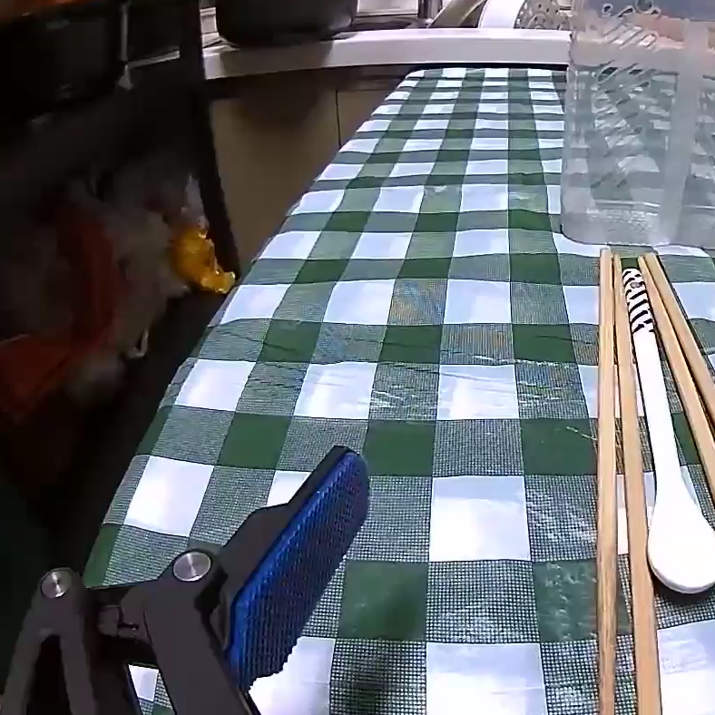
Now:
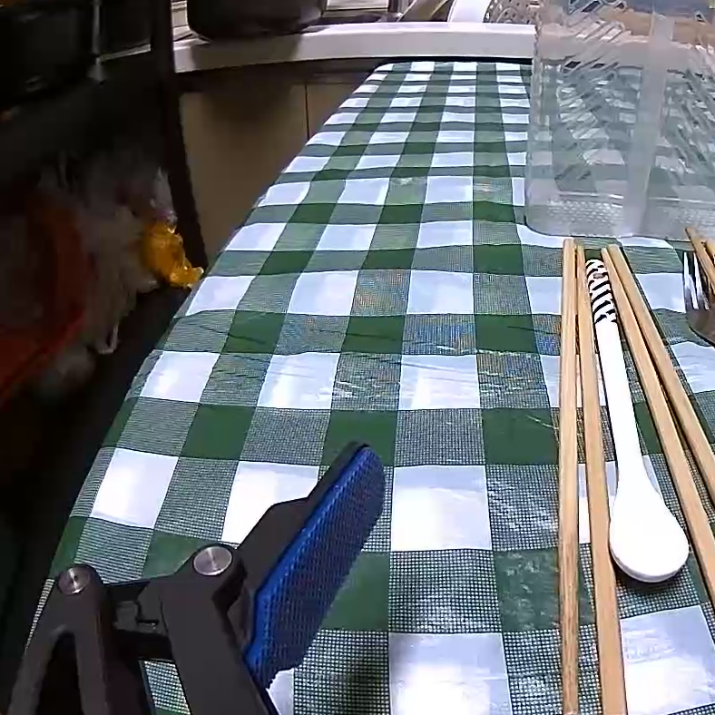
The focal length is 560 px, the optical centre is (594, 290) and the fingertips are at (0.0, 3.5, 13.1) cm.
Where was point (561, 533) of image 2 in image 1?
[599, 544]
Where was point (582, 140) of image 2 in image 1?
[618, 147]
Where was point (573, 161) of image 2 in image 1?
[609, 168]
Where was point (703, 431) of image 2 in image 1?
out of view
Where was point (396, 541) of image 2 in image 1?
[434, 551]
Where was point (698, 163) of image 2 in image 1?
out of view
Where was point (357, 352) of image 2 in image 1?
[395, 362]
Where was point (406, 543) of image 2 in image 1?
[444, 554]
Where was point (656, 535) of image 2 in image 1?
[696, 547]
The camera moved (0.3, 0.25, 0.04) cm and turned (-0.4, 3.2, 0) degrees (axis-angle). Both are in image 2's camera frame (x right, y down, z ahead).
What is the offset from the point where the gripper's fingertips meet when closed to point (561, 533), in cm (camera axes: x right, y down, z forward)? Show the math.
Match in image 1: (599, 544)
Lens distortion: too large to triangulate
Estimated depth ≈ 15.8 cm
Right of the camera ≈ -1.0 cm
Down from the camera ≈ 7.3 cm
Offset = (right, down, depth) − fingertips = (-1.0, 7.3, 15.8) − (0.0, 3.5, 13.1) = (-1.0, 3.8, 2.7) cm
Between the fingers? no
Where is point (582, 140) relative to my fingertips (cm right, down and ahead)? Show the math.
Match in image 1: (618, 147)
Lens distortion: small
With the camera's turn undone = (618, 147) rotated by (0.4, -3.2, 0) degrees = (587, 143)
Disparity in x = 587 − 582 = 5 px, too small to triangulate
Estimated depth ≈ 30.3 cm
Right of the camera ≈ -0.7 cm
Down from the camera ≈ -8.4 cm
Offset = (right, down, depth) − fingertips = (-0.7, -8.4, 30.3) − (0.0, 3.5, 13.1) = (-0.7, -11.9, 17.2) cm
Between the fingers? no
